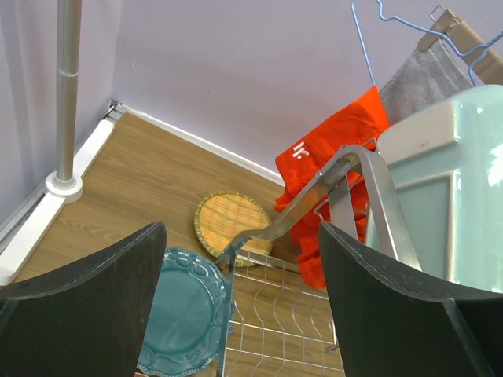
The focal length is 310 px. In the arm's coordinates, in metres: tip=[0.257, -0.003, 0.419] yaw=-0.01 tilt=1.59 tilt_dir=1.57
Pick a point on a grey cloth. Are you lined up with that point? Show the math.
Grey cloth: at (430, 76)
Going straight down, the gripper lands: below the image
Error right in the image ≈ 0.282 m
Error up in the image ≈ 0.334 m
Image right, in the arm's axes = (cos(yaw), sin(yaw)) = (cos(-0.01), sin(-0.01)) = (1.000, -0.010)
Image up, in the arm's axes = (-sin(yaw), cos(yaw)) = (0.010, 1.000)
Move = error right × image right + error up × image up = 0.282 × (1.000, -0.010) + 0.334 × (0.010, 1.000) = (0.285, 0.331) m
Goal = tip + move = (0.257, -0.003) + (0.285, 0.331) = (0.542, 0.328) m
Length of the move = √(0.285² + 0.331²) = 0.437 m
Lined up (within 0.02 m)? 0.437 ≥ 0.02, so no
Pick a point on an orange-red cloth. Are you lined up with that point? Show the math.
Orange-red cloth: at (362, 121)
Going straight down, the gripper lands: below the image
Error right in the image ≈ 0.232 m
Error up in the image ≈ 0.315 m
Image right, in the arm's axes = (cos(yaw), sin(yaw)) = (cos(-0.01), sin(-0.01)) = (1.000, -0.010)
Image up, in the arm's axes = (-sin(yaw), cos(yaw)) = (0.010, 1.000)
Move = error right × image right + error up × image up = 0.232 × (1.000, -0.010) + 0.315 × (0.010, 1.000) = (0.235, 0.313) m
Goal = tip + move = (0.257, -0.003) + (0.235, 0.313) = (0.492, 0.310) m
Length of the move = √(0.235² + 0.313²) = 0.391 m
Lined up (within 0.02 m)? 0.391 ≥ 0.02, so no
